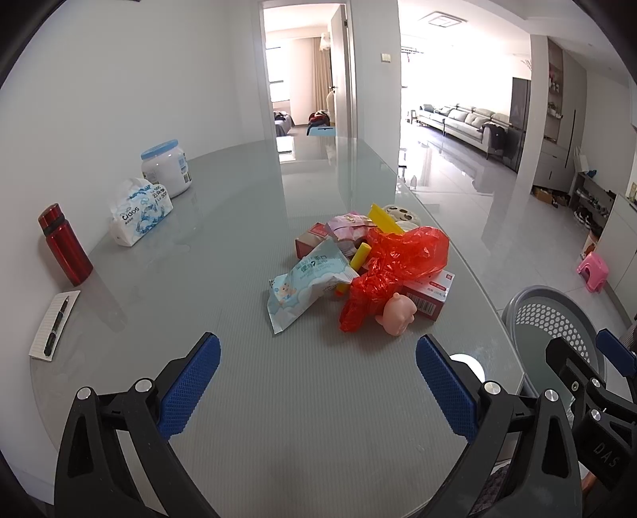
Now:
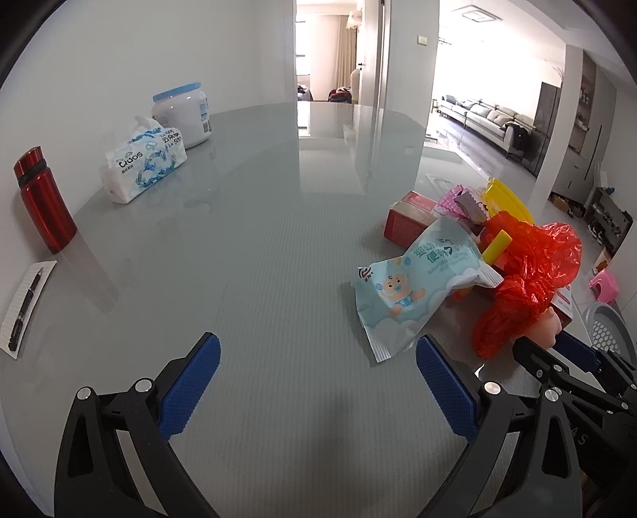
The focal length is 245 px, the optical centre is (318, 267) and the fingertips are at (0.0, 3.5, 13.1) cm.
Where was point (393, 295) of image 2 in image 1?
[283, 294]
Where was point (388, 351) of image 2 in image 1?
[281, 327]
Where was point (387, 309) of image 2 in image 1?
[278, 302]
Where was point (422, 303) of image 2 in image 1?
[294, 296]
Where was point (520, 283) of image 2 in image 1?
[362, 278]
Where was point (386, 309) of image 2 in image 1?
[277, 302]
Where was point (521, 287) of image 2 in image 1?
[361, 281]
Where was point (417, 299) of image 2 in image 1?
[292, 294]
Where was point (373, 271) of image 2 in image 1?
[275, 281]
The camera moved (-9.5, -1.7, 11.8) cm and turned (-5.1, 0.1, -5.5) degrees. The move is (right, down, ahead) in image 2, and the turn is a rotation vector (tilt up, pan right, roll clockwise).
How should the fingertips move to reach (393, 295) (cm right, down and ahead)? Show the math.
In image 1: (283, 294)
Lens distortion: small
Without the rotation = (283, 294) rotated by (5.1, -0.1, 5.5) degrees = (281, 269)
Disparity in x = 281 - 393 = -112 px
Pixels from centre = 281 - 318 = -37 px
Depth = (focal length * move right - pixels from centre * move ahead) / disparity = (245 * (-9.5) - (-37) * 11.8) / (-112) = (-2327.5 - (-436.6)) / (-112) = -1890.9 / (-112) = 16.9 cm
Right of the camera: about 5.4 cm
Down from the camera: about 2.0 cm
From the fingertips = (right, down, depth) - fingertips = (5.4, 2.0, 16.9) - (0.0, 3.5, 13.1) = (5.4, -1.5, 3.8) cm
Would closing now pinch that exact spot? no
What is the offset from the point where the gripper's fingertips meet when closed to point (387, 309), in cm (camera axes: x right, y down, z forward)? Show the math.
In image 1: (278, 302)
Lens distortion: small
Without the rotation = (278, 302) rotated by (5.1, -0.1, 5.5) degrees = (276, 276)
Disparity in x = 276 - 387 = -111 px
Pixels from centre = 276 - 318 = -42 px
Depth = (focal length * move right - pixels from centre * move ahead) / disparity = (245 * (-9.5) - (-42) * 11.8) / (-111) = (-2327.5 - (-495.6)) / (-111) = -1831.9 / (-111) = 16.5 cm
Right of the camera: about 4.8 cm
Down from the camera: about 2.9 cm
From the fingertips = (right, down, depth) - fingertips = (4.8, 2.9, 16.5) - (0.0, 3.5, 13.1) = (4.8, -0.6, 3.4) cm
Would closing now pinch that exact spot? no
